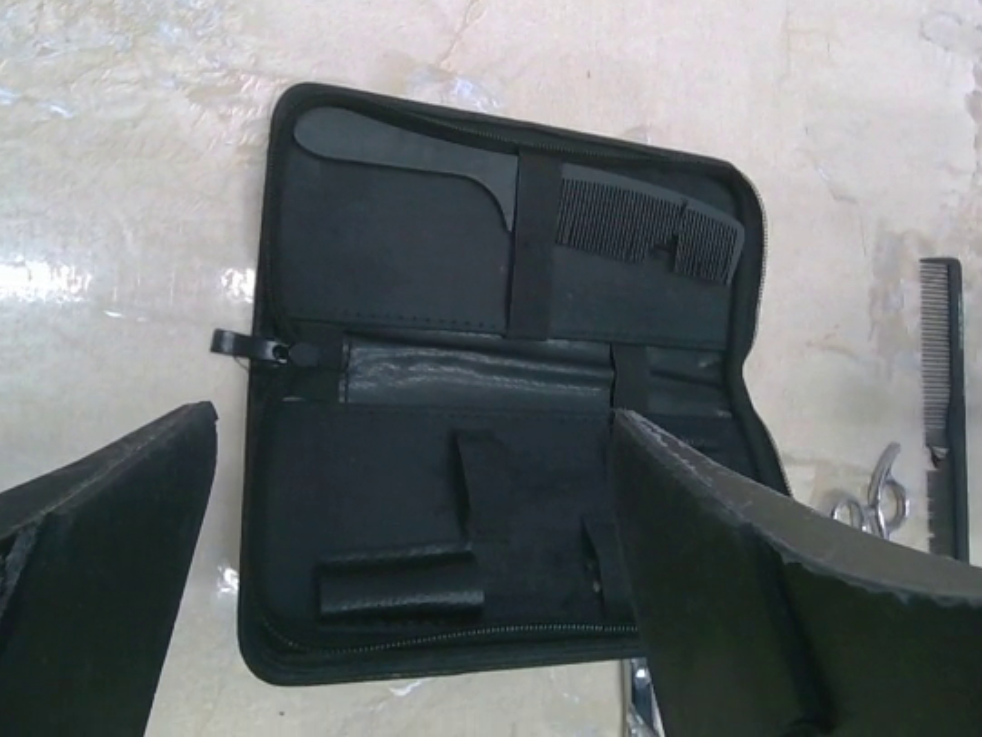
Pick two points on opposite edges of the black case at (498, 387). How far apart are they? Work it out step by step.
Real size: about 20.1 cm
Edge pixels: (475, 115), (522, 665)
Apparent size = sqrt((522 - 475)^2 + (665 - 115)^2) = 552 px
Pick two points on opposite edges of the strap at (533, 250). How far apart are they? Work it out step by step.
Real size: about 7.7 cm
Edge pixels: (527, 339), (541, 152)
Apparent size = sqrt((541 - 527)^2 + (339 - 152)^2) = 188 px
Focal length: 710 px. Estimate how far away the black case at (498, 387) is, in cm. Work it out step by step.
Distance = focal length * real size / apparent size = 710 * 20.1 / 552 = 25.9 cm
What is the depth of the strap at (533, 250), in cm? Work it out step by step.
Distance = focal length * real size / apparent size = 710 * 7.7 / 188 = 29.1 cm
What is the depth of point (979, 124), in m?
0.402
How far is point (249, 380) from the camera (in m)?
0.256
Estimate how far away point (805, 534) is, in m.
0.081
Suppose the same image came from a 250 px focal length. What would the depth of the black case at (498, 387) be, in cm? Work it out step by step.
Distance = focal length * real size / apparent size = 250 * 20.1 / 552 = 9.1 cm
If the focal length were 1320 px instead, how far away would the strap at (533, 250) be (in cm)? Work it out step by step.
Distance = focal length * real size / apparent size = 1320 * 7.7 / 188 = 54.1 cm
